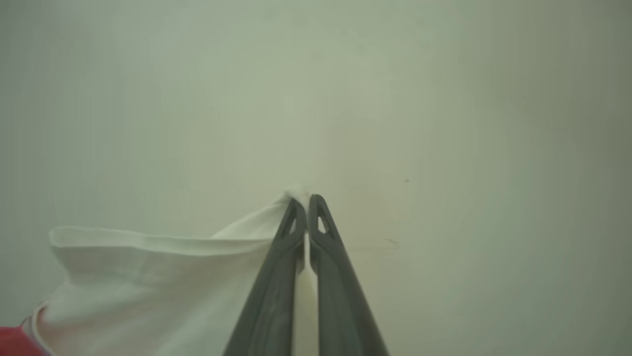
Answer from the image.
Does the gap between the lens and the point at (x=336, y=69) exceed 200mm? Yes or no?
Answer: Yes.
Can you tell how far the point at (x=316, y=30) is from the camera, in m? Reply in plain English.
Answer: Measured from the camera, the point at (x=316, y=30) is 0.445m away.
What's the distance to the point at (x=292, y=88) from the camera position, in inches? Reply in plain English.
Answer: The distance from the camera to the point at (x=292, y=88) is 17.3in.
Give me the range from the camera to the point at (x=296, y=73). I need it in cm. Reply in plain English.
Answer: Relative to the camera, the point at (x=296, y=73) sits at a depth of 43.9cm.
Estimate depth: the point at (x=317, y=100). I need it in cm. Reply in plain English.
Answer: The point at (x=317, y=100) lies at roughly 43.7cm from the camera.
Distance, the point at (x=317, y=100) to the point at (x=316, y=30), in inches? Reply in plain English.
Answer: The real-world distance between the point at (x=317, y=100) and the point at (x=316, y=30) is approximately 5.3in.
